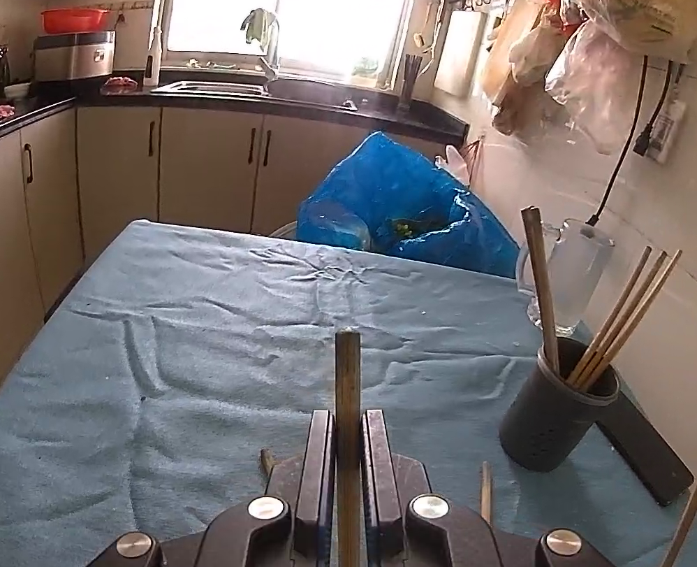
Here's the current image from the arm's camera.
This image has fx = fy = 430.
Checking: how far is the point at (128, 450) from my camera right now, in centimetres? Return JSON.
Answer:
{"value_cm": 27.8}
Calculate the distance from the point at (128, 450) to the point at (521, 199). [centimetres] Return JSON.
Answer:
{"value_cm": 105.6}
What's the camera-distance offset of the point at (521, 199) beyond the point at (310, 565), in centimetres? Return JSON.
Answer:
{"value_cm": 98.9}
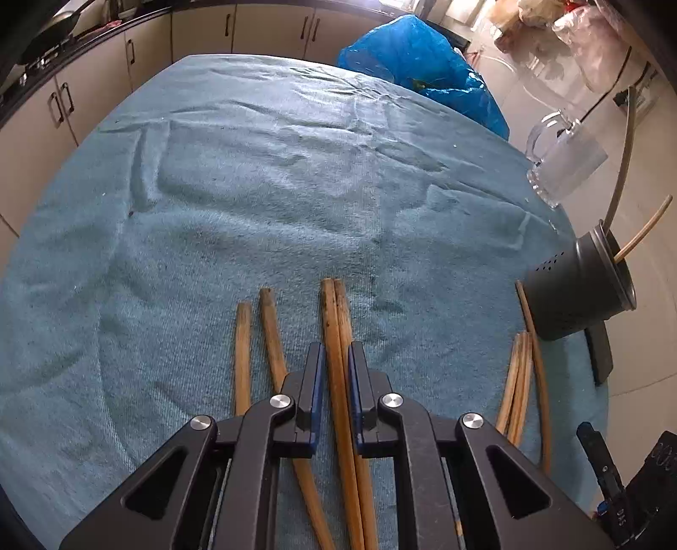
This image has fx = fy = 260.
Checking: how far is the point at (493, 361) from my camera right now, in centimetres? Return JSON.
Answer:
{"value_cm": 16.0}
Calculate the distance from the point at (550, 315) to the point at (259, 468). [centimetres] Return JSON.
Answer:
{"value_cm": 23.6}
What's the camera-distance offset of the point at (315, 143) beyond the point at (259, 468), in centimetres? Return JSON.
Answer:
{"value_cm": 14.8}
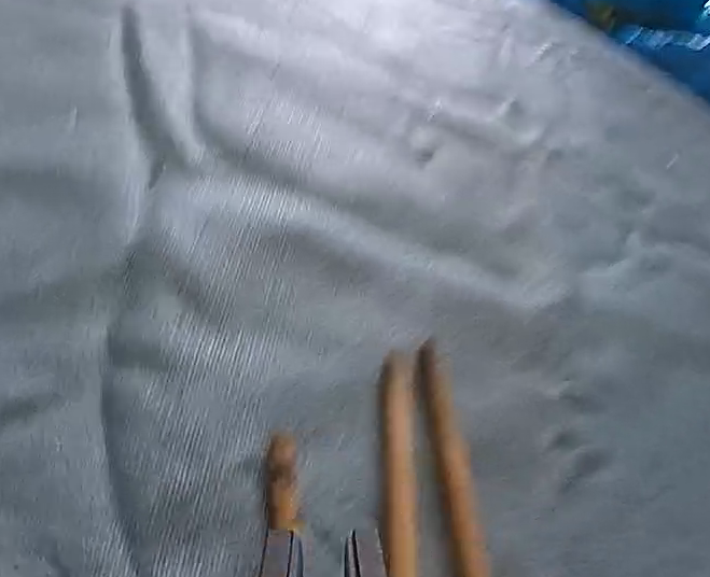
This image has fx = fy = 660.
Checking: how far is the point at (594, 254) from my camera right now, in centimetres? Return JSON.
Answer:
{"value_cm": 30.8}
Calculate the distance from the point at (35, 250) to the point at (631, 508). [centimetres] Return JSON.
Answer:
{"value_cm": 23.1}
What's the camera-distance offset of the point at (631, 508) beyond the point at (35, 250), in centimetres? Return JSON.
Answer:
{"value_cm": 3.3}
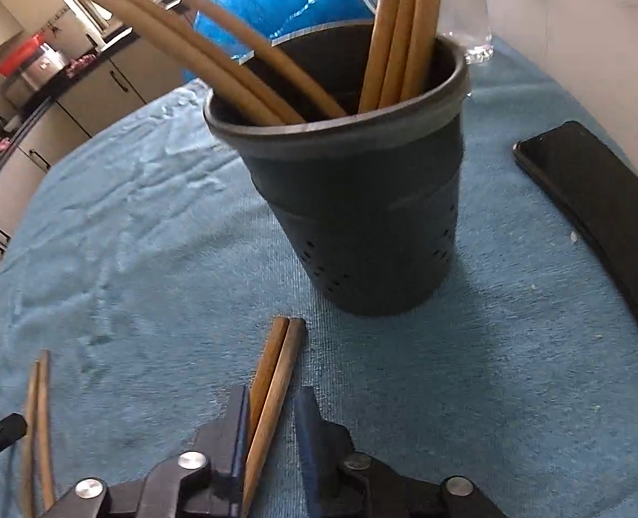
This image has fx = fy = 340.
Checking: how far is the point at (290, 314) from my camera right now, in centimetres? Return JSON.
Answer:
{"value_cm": 16.2}
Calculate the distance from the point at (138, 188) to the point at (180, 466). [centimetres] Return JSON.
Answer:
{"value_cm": 27.6}
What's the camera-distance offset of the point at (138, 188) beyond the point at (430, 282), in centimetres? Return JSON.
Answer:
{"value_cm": 13.7}
